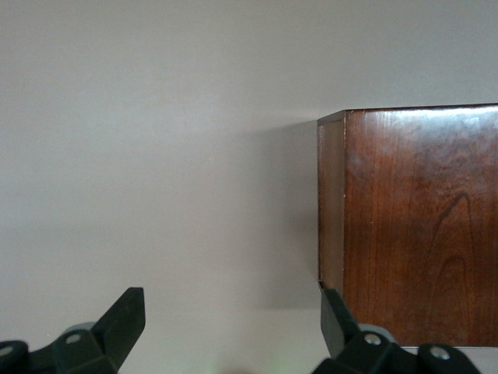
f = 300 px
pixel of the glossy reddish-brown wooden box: (421, 226)
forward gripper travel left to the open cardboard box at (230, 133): No open cardboard box in this image
